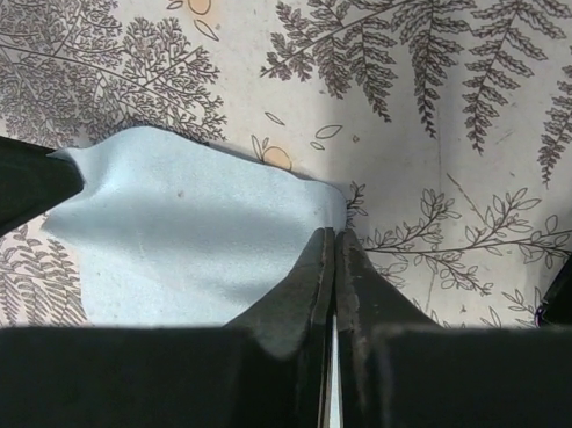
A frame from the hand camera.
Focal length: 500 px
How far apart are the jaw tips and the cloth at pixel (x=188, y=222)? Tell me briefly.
The cloth at pixel (x=188, y=222) sits 5.9 centimetres from the gripper's fingertips.

